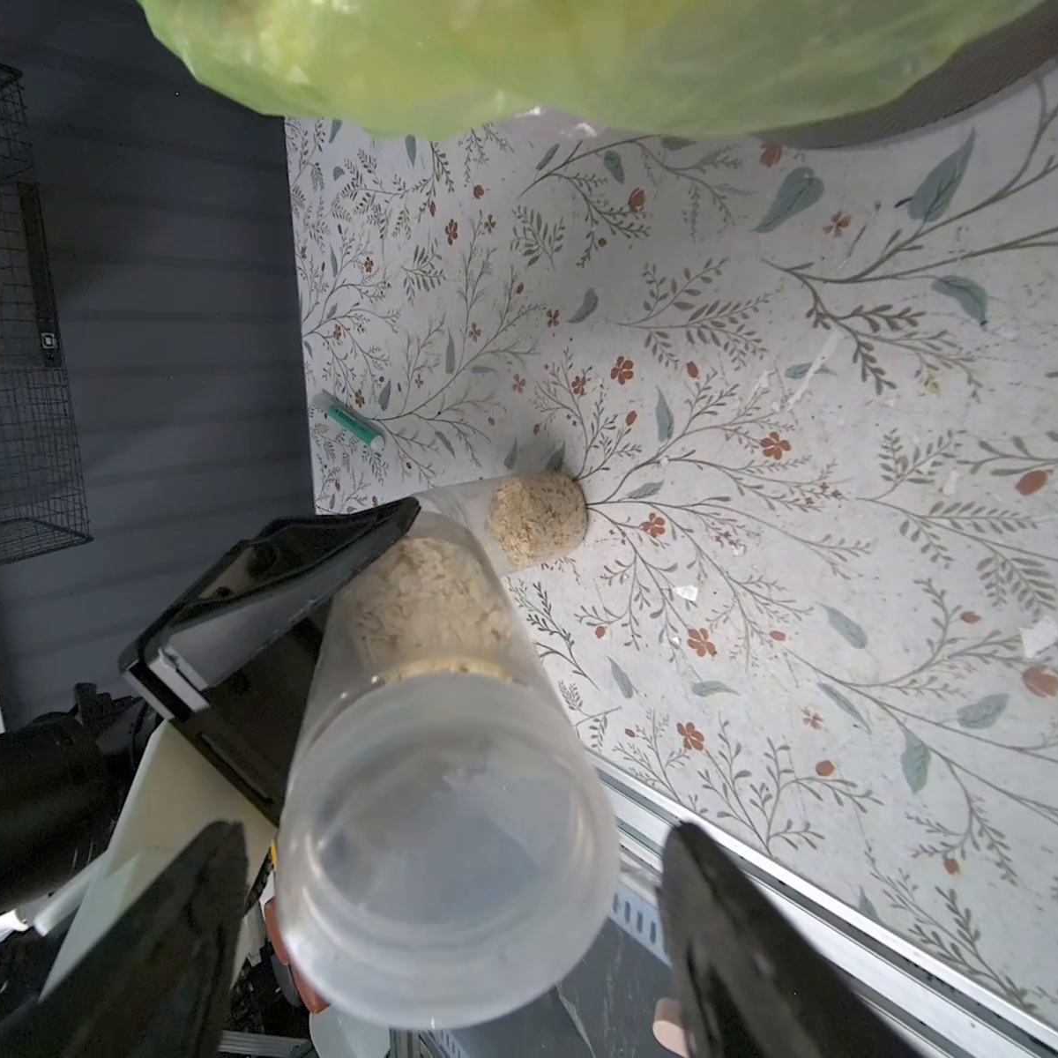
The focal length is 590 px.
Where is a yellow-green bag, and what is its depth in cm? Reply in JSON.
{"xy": [428, 68], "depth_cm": 9.6}
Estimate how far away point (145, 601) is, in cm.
71.2
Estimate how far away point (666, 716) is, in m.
0.406
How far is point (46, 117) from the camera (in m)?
0.578
